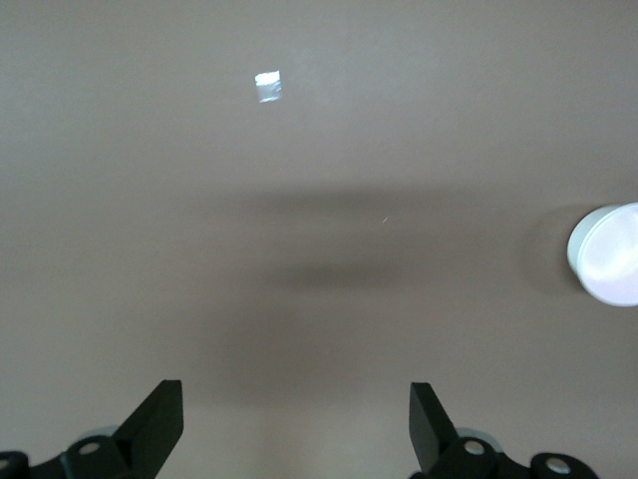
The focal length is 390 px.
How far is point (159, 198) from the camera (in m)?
0.487
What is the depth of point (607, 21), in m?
0.406
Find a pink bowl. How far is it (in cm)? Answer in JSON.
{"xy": [608, 254], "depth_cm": 47.2}
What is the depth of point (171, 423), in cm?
14.0
